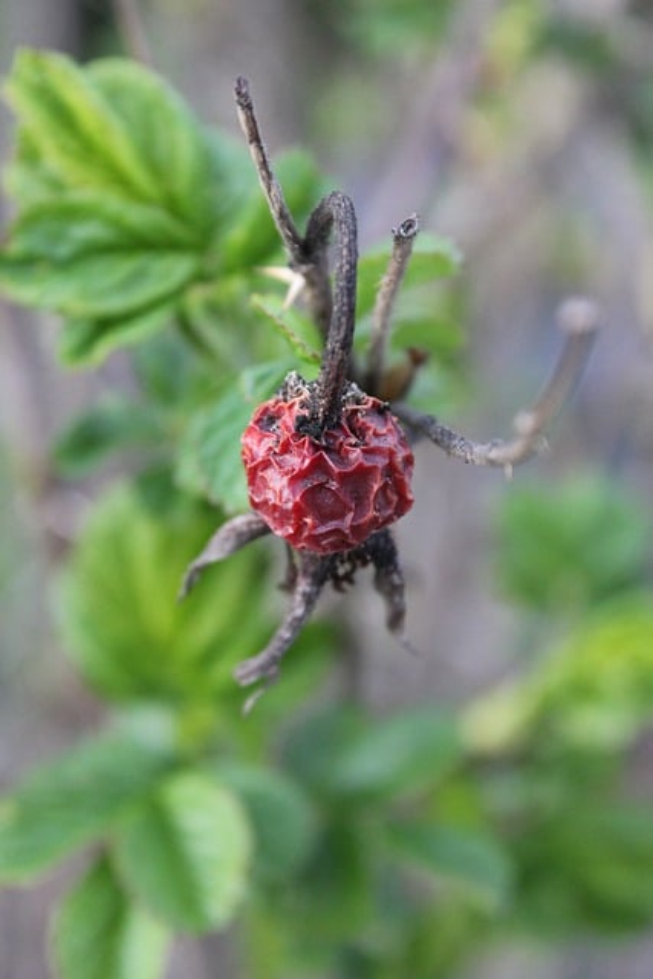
1. Which is the far one, the spot at pixel [92, 422] or the thorny stem at [283, 214]?
A. the thorny stem at [283, 214]
B. the spot at pixel [92, 422]
B.
2. What depth does the camera see the wrinkled red fruit at [328, 474] at?
A. 16 cm
B. 23 cm
C. 33 cm
D. 47 cm
A.
3. Tell me if the blurred branch at [528, 418] is farther away than the spot at pixel [66, 809].
A. Yes
B. No
B.
